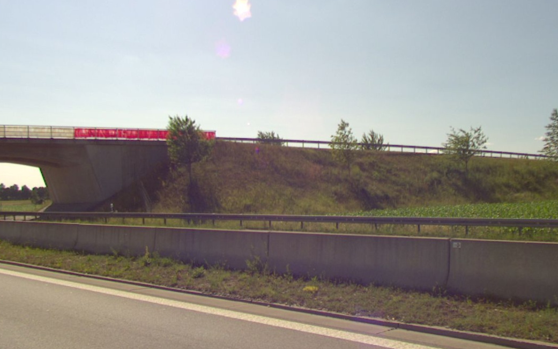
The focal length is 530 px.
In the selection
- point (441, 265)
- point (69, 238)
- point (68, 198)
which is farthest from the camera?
point (68, 198)

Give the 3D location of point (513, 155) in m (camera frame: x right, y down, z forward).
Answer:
(33.35, -2.65, 77.02)

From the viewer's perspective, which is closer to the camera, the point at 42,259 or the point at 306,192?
the point at 42,259

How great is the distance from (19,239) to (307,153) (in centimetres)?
4371

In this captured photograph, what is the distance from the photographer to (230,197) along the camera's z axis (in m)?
46.3

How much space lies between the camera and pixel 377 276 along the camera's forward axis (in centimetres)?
838

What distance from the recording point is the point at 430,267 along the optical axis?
7.90 meters

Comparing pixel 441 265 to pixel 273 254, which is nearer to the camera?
pixel 441 265

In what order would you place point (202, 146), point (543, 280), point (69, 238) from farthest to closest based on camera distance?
point (202, 146), point (69, 238), point (543, 280)

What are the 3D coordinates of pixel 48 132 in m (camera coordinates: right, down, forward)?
(-21.27, -3.77, 49.11)

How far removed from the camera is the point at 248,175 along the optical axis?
165 feet

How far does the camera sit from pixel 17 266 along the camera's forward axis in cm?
1346

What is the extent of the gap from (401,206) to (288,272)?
4557 centimetres

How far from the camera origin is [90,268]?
471 inches

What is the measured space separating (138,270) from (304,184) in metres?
41.4

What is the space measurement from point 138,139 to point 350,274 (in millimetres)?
46048

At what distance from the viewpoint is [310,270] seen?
30.3ft

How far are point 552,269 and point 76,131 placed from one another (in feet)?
160

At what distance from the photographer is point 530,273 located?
22.9 feet

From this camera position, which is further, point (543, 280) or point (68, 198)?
point (68, 198)

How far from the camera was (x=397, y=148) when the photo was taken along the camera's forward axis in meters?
66.9

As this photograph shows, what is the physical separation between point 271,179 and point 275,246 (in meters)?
41.1

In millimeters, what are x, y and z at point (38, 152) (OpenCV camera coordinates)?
(-22792, -2007, 50381)
